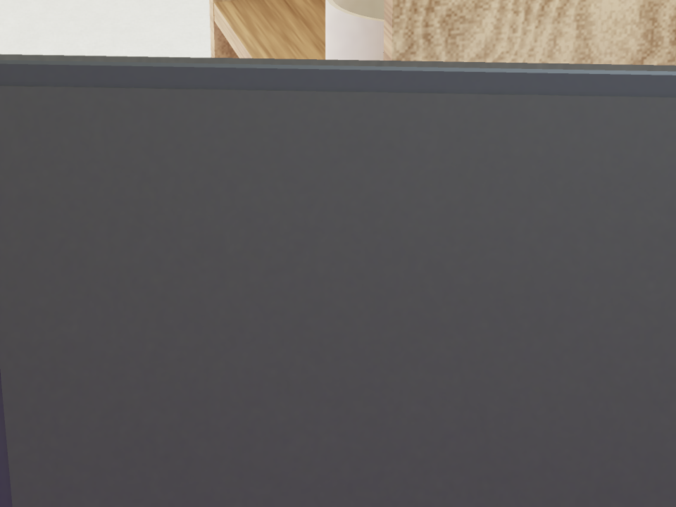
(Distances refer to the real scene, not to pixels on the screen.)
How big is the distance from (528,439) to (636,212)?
0.100 meters

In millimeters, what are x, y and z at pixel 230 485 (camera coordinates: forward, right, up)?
(723, -41, -89)

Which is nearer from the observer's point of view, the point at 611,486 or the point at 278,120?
the point at 278,120

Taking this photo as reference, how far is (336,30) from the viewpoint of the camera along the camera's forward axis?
39.43 inches

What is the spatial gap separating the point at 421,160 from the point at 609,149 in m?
0.065

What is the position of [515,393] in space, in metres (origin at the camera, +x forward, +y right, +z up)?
(0.700, 0.066, -0.052)

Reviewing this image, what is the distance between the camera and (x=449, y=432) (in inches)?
27.89

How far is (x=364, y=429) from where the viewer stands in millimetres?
710

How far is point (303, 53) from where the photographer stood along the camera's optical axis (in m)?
1.165

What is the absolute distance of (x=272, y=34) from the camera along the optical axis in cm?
119.7

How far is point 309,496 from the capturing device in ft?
2.374

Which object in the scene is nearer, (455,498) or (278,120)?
(278,120)

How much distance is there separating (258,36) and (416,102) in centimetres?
55.3

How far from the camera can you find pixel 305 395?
704 millimetres

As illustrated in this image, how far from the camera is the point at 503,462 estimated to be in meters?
0.713

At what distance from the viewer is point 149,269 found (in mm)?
684

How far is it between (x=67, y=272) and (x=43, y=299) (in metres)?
0.015

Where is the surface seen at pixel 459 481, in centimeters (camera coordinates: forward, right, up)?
(71.7, 4.6, -8.6)

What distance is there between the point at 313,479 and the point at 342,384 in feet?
0.143

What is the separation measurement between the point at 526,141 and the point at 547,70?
0.086ft
